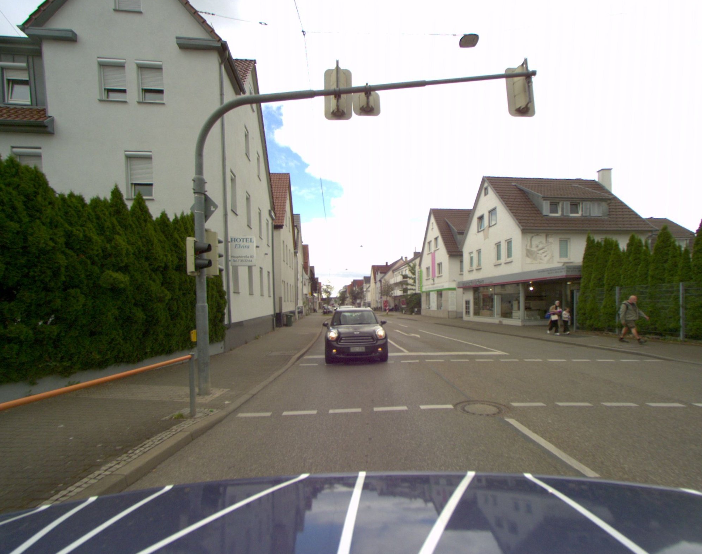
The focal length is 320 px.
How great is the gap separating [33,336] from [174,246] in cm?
350

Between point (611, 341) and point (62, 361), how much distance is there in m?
17.2

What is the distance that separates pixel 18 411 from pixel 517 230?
23.6 m

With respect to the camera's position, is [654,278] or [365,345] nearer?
[365,345]

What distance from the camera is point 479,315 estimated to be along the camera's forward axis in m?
27.2

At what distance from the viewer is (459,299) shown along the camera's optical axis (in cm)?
3306

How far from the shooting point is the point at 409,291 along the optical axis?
197 ft

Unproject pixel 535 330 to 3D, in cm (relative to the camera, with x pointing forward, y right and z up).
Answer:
(1830, 1088, -315)

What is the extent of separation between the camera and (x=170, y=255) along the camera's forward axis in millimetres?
7914

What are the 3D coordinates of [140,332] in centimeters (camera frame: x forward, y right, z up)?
(695, -446, -120)

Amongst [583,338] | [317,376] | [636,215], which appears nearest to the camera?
[317,376]

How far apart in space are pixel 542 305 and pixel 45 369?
28466 millimetres

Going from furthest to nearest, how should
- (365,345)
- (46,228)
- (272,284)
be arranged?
(272,284) > (365,345) > (46,228)

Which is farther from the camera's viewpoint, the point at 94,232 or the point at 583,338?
the point at 583,338

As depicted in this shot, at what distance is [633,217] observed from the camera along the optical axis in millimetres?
22104

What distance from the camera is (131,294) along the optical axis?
6.69 metres

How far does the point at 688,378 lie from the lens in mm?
6921

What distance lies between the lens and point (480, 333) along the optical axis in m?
19.3

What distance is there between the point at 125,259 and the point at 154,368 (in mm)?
2720

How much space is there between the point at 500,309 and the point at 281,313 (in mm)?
16119

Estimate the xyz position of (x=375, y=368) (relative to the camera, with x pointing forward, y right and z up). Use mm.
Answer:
(8441, 694, -2484)

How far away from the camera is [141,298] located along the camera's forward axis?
22.4ft

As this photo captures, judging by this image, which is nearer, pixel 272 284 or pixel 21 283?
pixel 21 283
